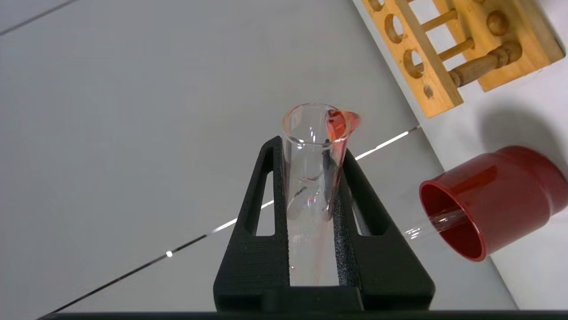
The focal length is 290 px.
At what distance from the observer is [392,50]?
8.89 inches

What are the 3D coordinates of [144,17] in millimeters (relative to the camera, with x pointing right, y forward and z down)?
(-205, 426, -210)

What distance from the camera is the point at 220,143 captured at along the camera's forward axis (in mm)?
418

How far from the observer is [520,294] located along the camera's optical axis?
38.4cm

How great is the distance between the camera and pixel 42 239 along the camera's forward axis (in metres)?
0.410

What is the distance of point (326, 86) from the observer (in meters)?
0.424

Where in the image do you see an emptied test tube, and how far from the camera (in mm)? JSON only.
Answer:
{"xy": [313, 177], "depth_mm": 104}

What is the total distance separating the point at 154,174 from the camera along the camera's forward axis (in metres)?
0.415

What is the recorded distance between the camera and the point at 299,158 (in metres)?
0.101

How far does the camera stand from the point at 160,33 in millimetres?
425

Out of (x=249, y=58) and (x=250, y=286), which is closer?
(x=250, y=286)

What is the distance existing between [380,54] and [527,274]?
345 millimetres

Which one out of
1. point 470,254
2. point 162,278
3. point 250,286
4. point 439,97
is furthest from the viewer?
point 162,278

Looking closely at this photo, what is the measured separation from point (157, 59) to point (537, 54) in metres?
0.433

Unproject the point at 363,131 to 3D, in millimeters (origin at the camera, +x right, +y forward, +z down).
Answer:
(121, 421, -38)

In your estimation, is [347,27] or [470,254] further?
[347,27]

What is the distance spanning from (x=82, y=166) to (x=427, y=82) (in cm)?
45.2

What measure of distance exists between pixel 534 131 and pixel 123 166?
0.481 m
